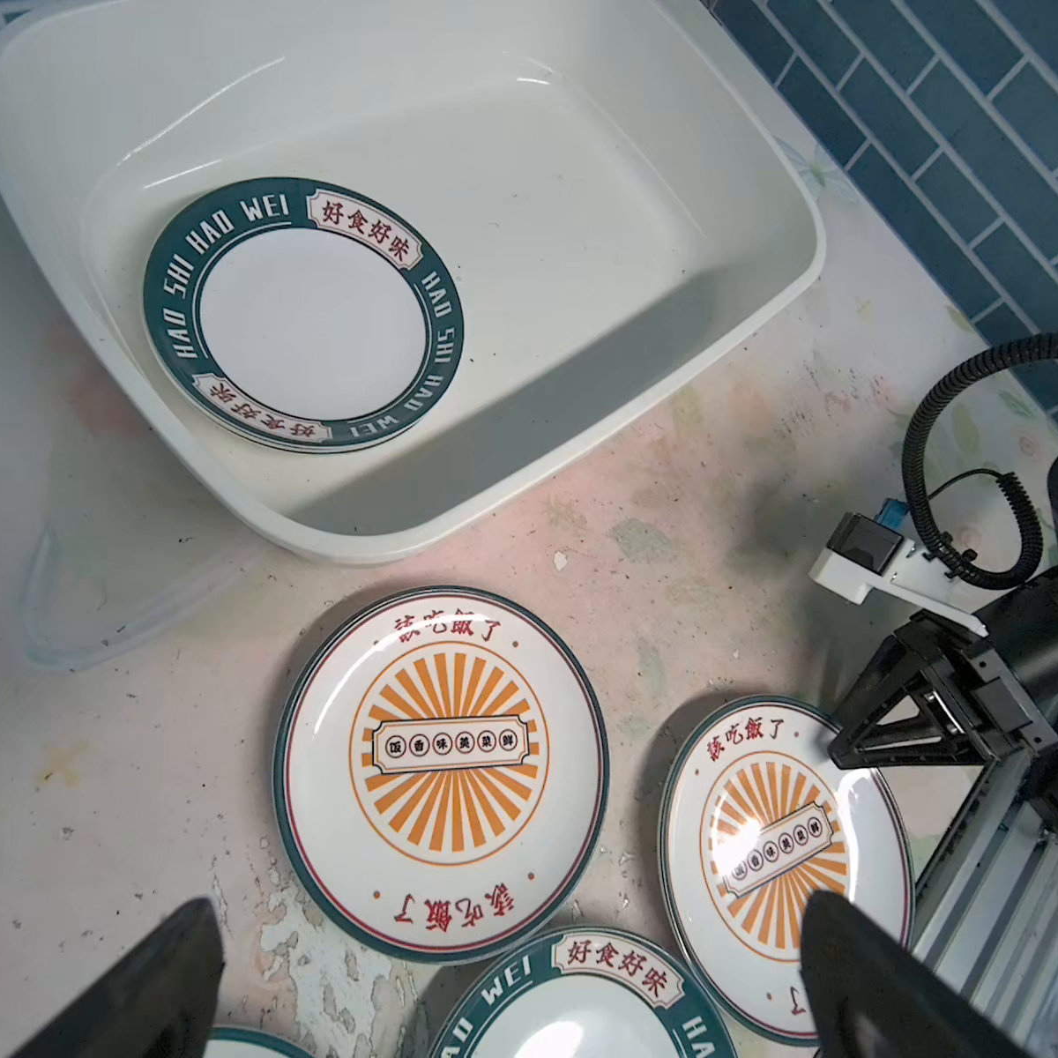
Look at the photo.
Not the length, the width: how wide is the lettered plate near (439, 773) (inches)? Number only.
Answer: 7.0
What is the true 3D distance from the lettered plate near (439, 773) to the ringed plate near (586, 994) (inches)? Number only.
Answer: 5.1
